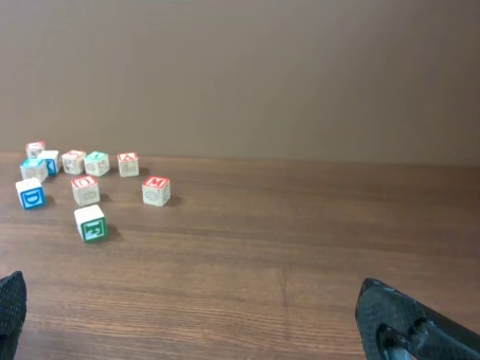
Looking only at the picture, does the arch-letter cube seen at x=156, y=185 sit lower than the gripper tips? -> No
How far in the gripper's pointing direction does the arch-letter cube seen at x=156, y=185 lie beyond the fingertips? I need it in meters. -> Roughly 0.355 m
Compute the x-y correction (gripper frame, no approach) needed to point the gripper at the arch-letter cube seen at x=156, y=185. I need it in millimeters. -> Left by 52 mm and down by 150 mm
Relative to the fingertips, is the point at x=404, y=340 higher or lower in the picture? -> Lower
